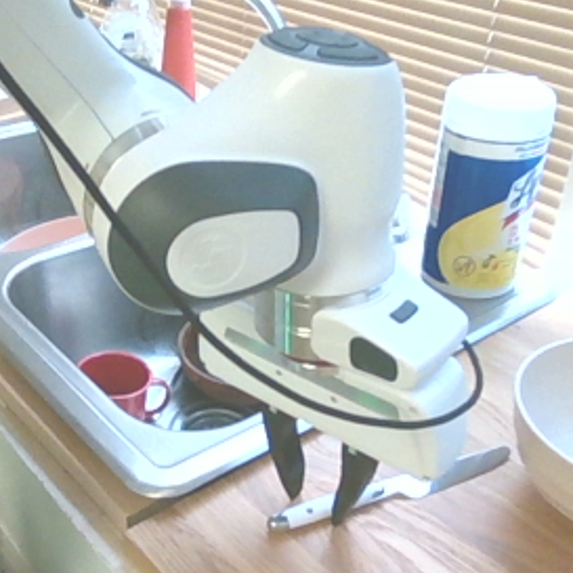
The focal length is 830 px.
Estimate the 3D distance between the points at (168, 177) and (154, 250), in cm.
3.5
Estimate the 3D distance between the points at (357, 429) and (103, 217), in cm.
21.9
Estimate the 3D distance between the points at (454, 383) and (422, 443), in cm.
4.0
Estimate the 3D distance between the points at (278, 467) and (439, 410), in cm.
17.7
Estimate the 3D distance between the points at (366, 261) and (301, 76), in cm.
11.1
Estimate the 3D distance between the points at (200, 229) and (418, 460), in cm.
20.8
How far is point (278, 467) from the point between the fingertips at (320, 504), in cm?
4.4
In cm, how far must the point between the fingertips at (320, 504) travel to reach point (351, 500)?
5.2
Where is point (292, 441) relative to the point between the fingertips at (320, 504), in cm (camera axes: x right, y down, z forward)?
-2.3, -5.0, -2.1
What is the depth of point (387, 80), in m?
0.409
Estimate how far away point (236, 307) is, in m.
0.555
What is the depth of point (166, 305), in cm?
42.4
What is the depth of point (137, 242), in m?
0.399
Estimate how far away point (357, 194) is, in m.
0.429
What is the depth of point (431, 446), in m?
0.484
